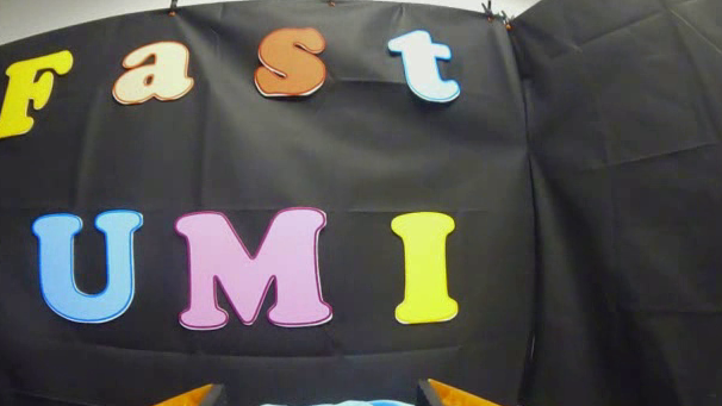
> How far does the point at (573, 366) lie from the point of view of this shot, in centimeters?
Around 76.9 centimeters.
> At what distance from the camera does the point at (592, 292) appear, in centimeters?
It's about 78.7 centimeters away.
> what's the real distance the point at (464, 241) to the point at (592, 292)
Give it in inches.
Roughly 14.1 inches in a straight line.
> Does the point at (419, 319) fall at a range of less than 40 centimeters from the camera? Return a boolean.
false
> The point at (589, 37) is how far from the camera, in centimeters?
Approximately 83.3 centimeters.
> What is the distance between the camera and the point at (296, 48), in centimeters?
It's 101.6 centimeters away.
